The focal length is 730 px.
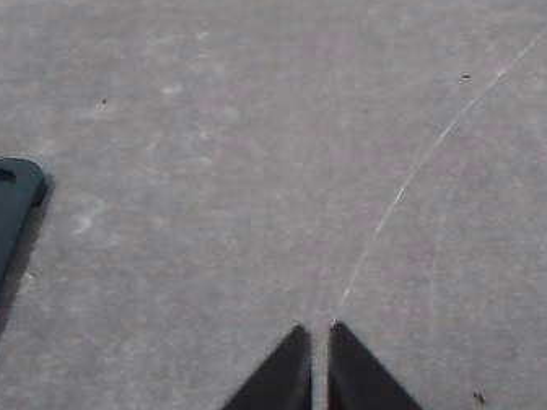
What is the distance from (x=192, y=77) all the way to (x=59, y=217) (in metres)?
0.153

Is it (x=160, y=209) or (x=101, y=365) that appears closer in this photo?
(x=101, y=365)

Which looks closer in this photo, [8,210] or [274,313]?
[274,313]

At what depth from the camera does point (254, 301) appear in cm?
30.3

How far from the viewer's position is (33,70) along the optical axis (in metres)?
0.498

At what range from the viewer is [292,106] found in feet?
1.429

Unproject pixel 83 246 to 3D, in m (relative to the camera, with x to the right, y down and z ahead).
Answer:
(-0.086, 0.019, 0.340)

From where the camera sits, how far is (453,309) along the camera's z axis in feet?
0.952

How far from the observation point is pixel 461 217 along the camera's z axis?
0.338 m

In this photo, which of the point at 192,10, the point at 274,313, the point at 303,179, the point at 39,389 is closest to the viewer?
the point at 39,389

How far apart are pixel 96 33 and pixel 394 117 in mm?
248

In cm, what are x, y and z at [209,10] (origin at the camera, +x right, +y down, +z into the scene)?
(-5.0, -15.2, 57.1)

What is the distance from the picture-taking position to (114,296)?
31.2 centimetres

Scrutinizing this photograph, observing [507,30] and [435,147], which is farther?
[507,30]

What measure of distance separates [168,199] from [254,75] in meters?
0.139

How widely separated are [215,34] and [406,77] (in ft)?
0.496

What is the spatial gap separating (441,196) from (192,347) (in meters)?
0.144

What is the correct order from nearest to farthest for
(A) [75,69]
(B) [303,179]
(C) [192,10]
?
(B) [303,179]
(A) [75,69]
(C) [192,10]

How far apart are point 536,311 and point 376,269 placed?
0.067 meters

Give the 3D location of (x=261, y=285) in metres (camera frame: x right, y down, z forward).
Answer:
(-0.005, 0.034, 0.310)

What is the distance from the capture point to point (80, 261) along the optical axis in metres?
0.333

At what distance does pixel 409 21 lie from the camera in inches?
20.88

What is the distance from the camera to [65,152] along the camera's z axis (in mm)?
410
